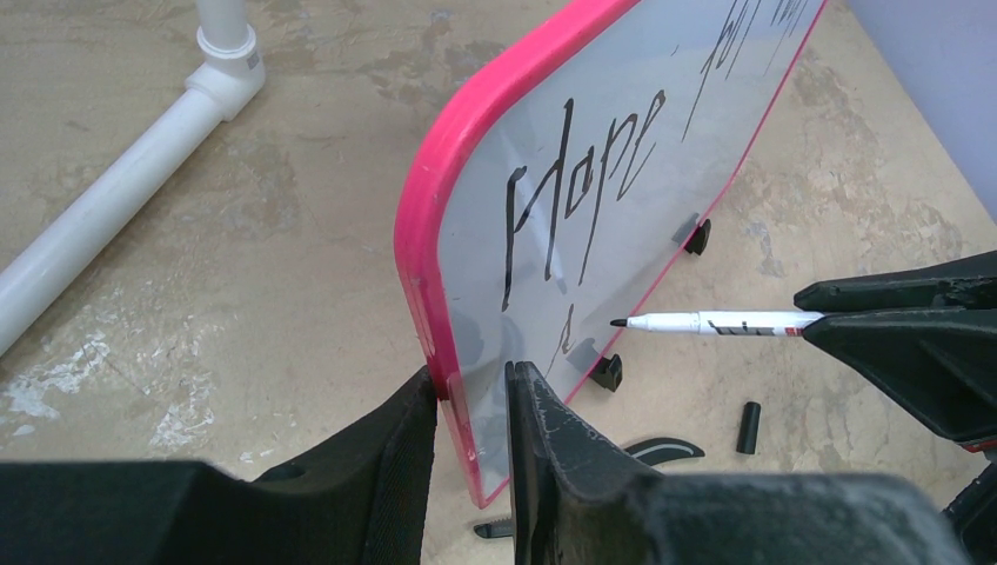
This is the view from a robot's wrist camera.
How far ahead along the tool axis is the marker at column 774, row 324 from the TCP?
(a) 117 millimeters (b) 40 millimeters (c) 69 millimeters (d) 24 millimeters
(b)
what's the forward distance to the whiteboard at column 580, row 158 from the fingertips along the gripper's axis
(a) 23 millimeters (b) 179 millimeters (c) 91 millimeters (d) 46 millimeters
(a)
how far r the fingers from the pipe at column 222, row 85
(a) 291 millimeters (b) 188 millimeters
(a)
How far must I translate sideways so my jaws align with the marker at column 774, row 324?
(a) 114 millimeters left (b) 114 millimeters right
(b)
Relative to the TCP, is the whiteboard off to the right?
(a) No (b) Yes
(b)
